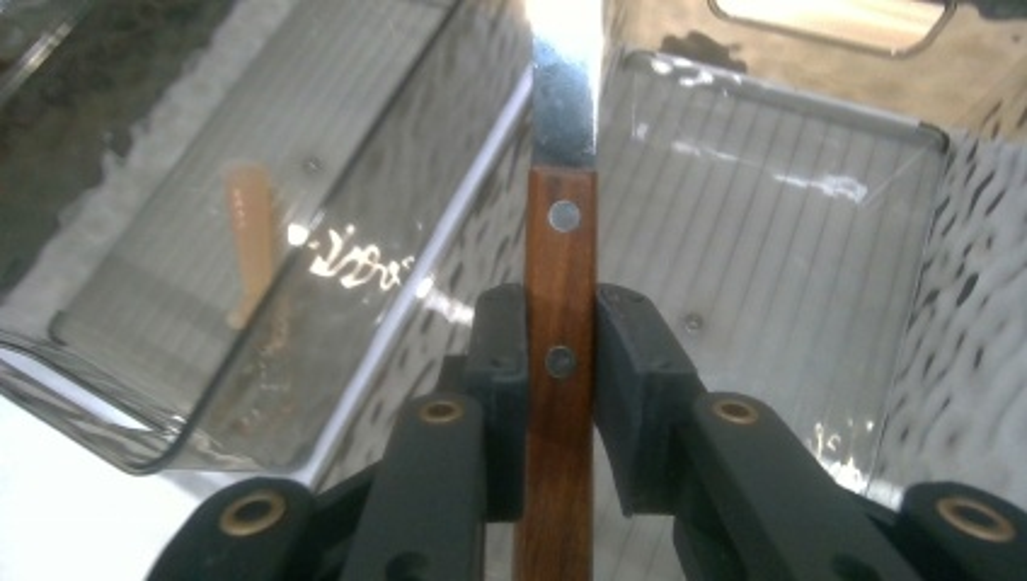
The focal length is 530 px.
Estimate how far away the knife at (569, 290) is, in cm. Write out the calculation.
True size: about 1.1 cm
Edges: (527, 289), (595, 291)
Size in pixels = sqrt((595 - 527)^2 + (291 - 289)^2) = 68 px
Depth = focal length * true size / size in pixels = 530 * 1.1 / 68 = 8.6 cm
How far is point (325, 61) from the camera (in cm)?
28.7
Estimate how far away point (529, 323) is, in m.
0.085
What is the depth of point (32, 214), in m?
0.225
